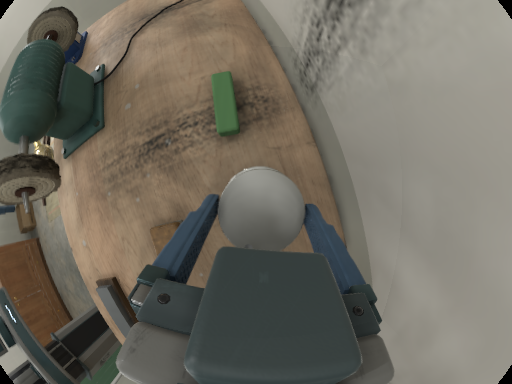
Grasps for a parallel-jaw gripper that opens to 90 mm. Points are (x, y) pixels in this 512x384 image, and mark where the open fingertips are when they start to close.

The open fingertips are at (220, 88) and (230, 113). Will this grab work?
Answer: No

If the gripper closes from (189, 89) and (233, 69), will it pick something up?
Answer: No

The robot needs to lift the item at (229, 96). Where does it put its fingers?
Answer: [[209, 108], [243, 102]]

